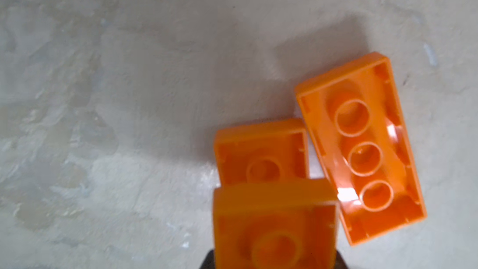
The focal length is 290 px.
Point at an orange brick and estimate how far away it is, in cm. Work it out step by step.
Position in the image: (350, 107)
Edge pixels: (338, 67), (396, 228)
Span in pixels = sqrt((396 - 338)^2 + (228 - 67)^2) = 171 px
Actual span ≈ 6.4 cm
Distance = focal length * actual span / span in pixels = 290 * 6.4 / 171 = 10.9 cm
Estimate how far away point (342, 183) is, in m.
0.11
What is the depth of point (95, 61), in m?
0.10
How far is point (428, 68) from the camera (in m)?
0.11
